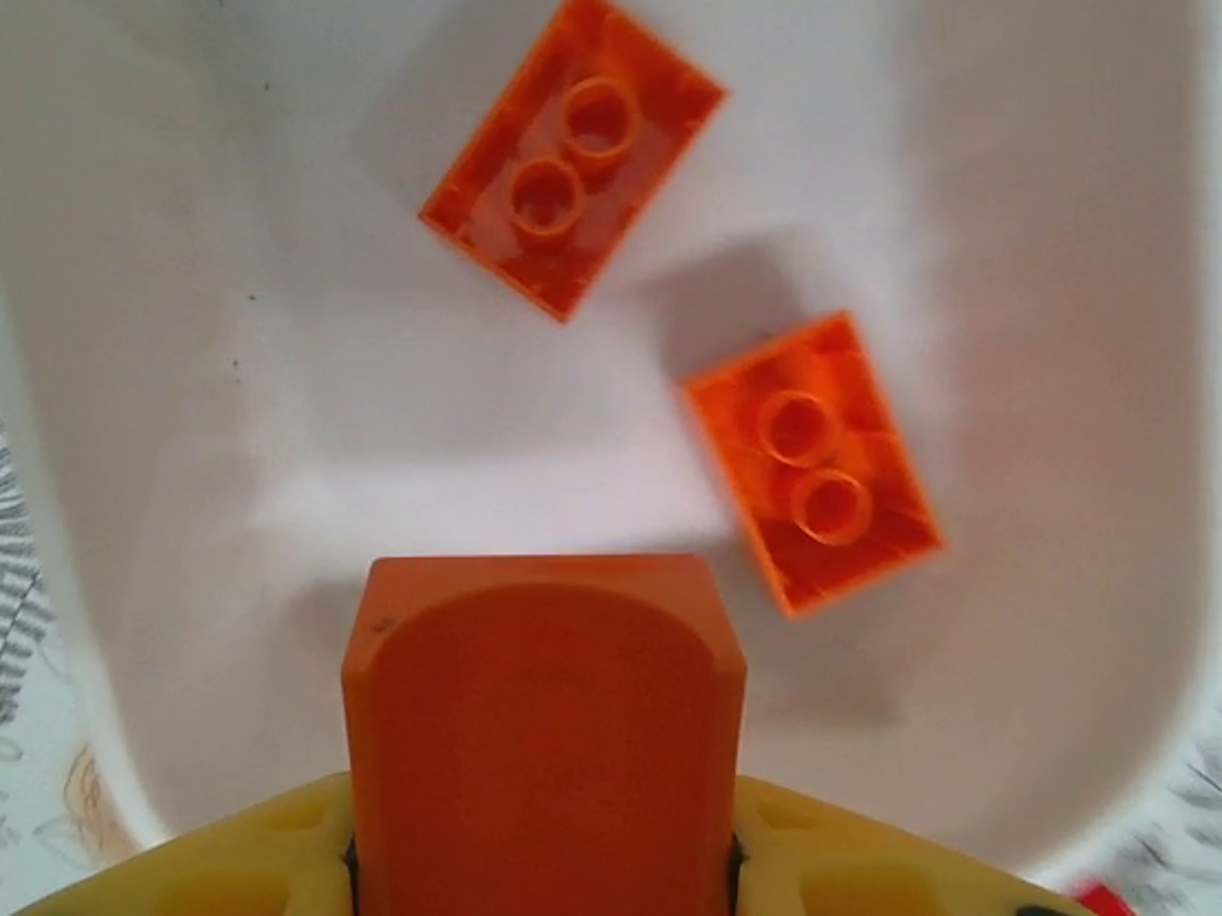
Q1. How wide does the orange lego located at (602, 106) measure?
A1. It measures about 1.2 inches.

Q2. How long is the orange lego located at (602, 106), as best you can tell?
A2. I'd say 1.8 inches.

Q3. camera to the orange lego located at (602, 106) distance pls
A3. 5.7 inches or so.

